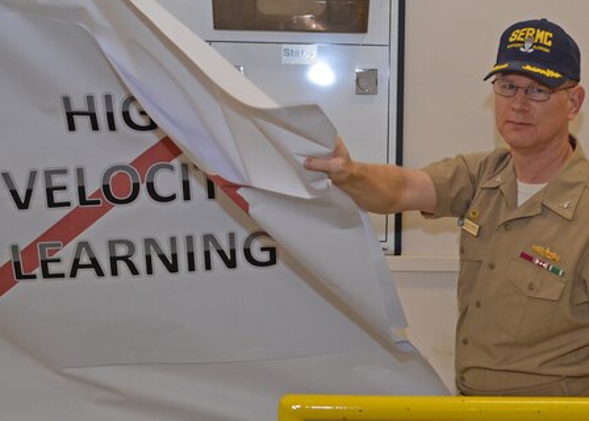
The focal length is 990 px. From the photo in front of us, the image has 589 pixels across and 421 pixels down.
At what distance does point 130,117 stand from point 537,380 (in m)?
0.99

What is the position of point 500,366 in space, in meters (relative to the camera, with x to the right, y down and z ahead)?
(0.43, 0.33, 2.10)

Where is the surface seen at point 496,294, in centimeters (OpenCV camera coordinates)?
(43, 18, 212)

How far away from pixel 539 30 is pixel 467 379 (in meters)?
0.76

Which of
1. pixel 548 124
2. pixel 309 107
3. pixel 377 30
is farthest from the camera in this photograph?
pixel 377 30

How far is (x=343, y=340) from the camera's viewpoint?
196 cm

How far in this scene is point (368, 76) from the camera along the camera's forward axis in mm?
3187

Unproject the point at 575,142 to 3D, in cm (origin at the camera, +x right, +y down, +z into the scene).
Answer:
(61, -15, 218)

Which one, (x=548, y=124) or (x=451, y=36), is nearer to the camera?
(x=548, y=124)

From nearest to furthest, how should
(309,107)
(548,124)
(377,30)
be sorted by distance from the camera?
(309,107) < (548,124) < (377,30)

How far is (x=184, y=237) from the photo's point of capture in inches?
74.9

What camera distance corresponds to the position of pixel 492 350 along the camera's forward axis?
2.12 meters

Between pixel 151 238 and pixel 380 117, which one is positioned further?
pixel 380 117

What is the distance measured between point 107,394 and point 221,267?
0.34m

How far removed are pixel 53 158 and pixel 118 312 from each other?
322 mm

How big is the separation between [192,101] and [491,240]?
2.55 ft

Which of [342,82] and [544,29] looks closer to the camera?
[544,29]

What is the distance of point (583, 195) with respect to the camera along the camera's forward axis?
2.05 meters

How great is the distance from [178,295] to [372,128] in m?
1.45

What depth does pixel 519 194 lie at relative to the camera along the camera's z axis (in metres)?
2.14

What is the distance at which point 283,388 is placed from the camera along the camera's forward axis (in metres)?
1.97

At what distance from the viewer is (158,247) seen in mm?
1897

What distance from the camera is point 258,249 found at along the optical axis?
1915mm
